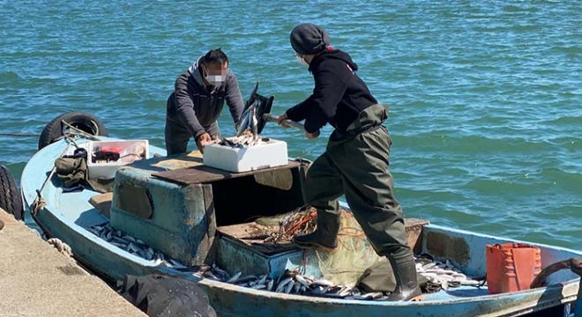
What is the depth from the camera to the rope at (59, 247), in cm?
1338.4
